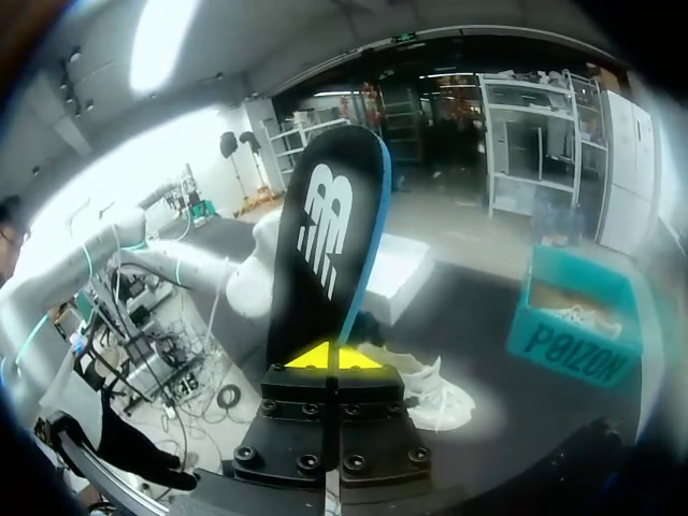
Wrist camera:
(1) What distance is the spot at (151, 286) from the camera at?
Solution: 2.606 m
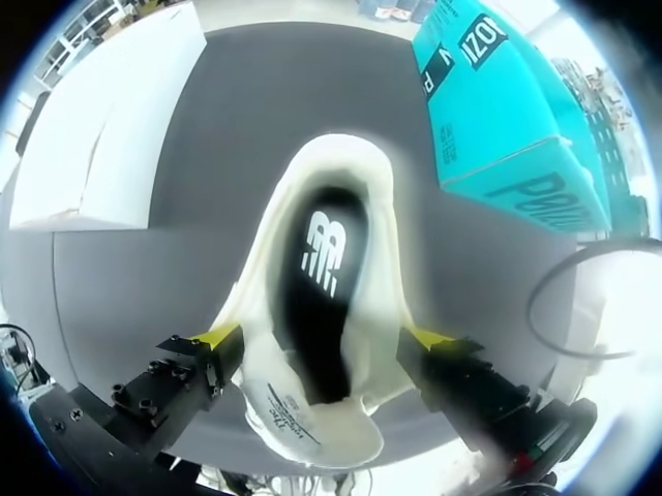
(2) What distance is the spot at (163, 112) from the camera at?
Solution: 0.158 m
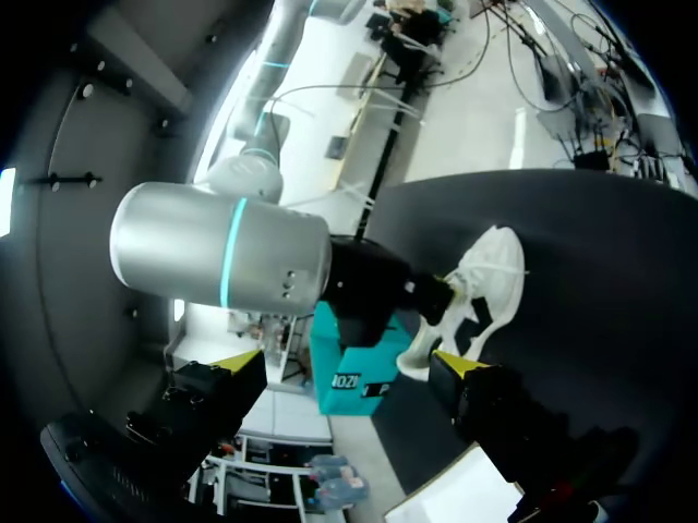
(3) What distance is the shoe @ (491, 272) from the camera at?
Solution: 0.284 m
